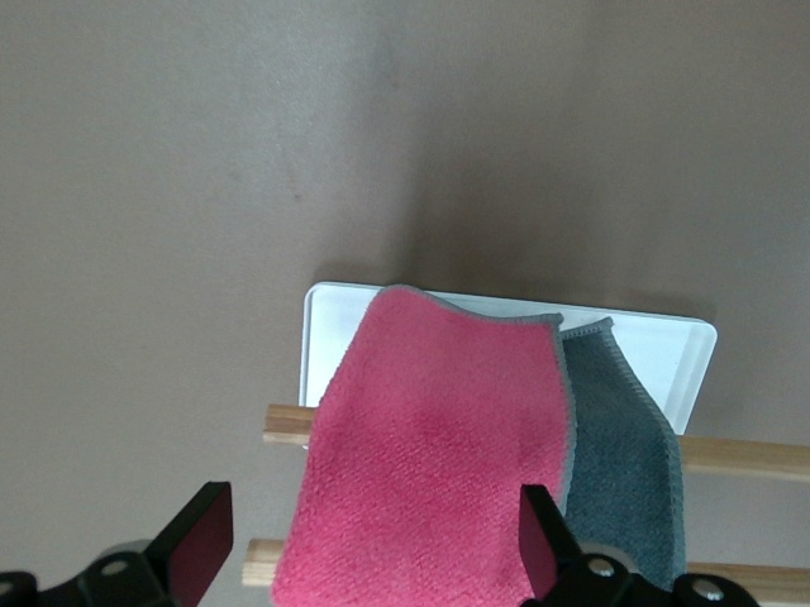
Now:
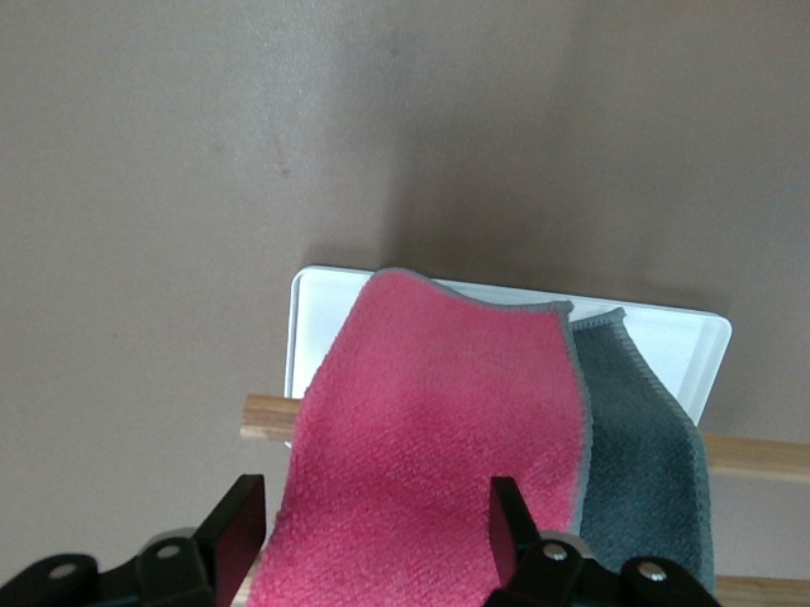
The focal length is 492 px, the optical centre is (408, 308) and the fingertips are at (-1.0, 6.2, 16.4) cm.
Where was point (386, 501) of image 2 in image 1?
[391, 497]
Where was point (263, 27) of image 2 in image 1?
[276, 66]
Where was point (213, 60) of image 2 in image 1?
[230, 97]
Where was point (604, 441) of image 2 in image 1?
[586, 443]
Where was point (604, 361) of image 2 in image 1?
[592, 367]
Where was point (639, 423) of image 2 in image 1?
[620, 426]
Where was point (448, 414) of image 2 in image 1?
[446, 419]
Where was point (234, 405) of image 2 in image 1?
[253, 410]
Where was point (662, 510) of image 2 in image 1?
[639, 504]
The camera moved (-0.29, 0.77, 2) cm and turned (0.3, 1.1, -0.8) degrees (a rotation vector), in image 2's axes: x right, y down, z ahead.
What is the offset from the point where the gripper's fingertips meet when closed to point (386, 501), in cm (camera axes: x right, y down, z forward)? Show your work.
In image 1: (391, 497)
Lens distortion: small
With the camera's turn undone = (391, 497) rotated by (-0.3, -1.1, 0.8) degrees = (379, 500)
Shift in x = 379 - 386 = -7 px, too small to triangulate
Depth by eye ≈ 15.1 cm
Right of the camera = (x - centre x) × depth / focal length = (386 - 408) × 15.1 / 492 = -0.7 cm
Down from the camera = (y - centre y) × depth / focal length = (501 - 308) × 15.1 / 492 = 5.9 cm
From the fingertips = (right, down, depth) - fingertips = (-0.7, 5.9, 15.1) - (-1.0, 6.2, 16.4) = (0.3, -0.3, -1.3) cm
Between the fingers? yes
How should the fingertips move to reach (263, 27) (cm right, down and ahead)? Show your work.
In image 1: (276, 66)
Lens distortion: small
With the camera's turn undone = (276, 66) rotated by (-0.3, -1.1, 0.8) degrees = (270, 66)
Shift in y = 66 - 27 = 39 px
Pixels from centre = 66 - 308 = -242 px
Depth = (focal length × move down - pixels from centre × move ahead) / shift = (492 × 0.77 - (-242) × 2) / 39 = (378.84 - (-484)) / 39 = 862.84 / 39 = 22.1 cm
Right of the camera ≈ -6.6 cm
Down from the camera ≈ -12.8 cm
From the fingertips = (right, down, depth) - fingertips = (-6.6, -12.8, 22.1) - (-1.0, 6.2, 16.4) = (-5.6, -19.0, 5.7) cm
Between the fingers? no
